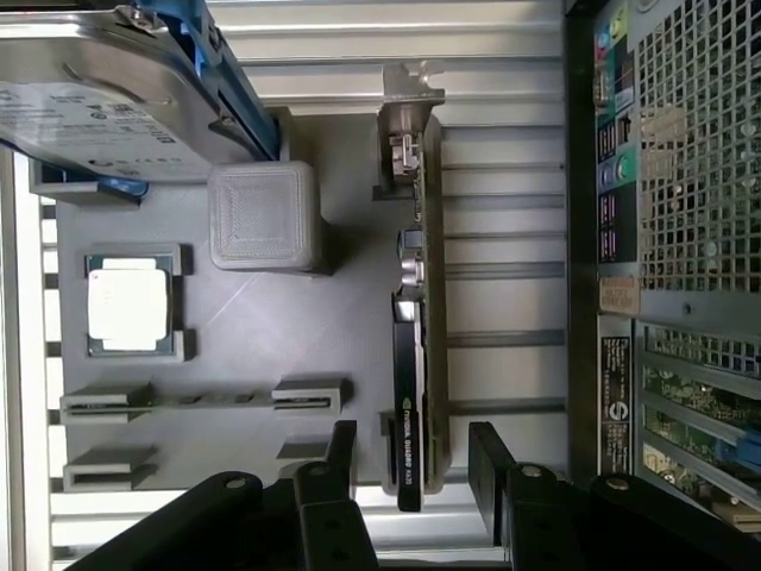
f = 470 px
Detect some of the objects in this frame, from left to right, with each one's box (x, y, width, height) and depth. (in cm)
1. silver hard drive: [0, 6, 257, 176], 14.7 cm
2. gray plastic box: [208, 162, 114, 110], 12.3 cm

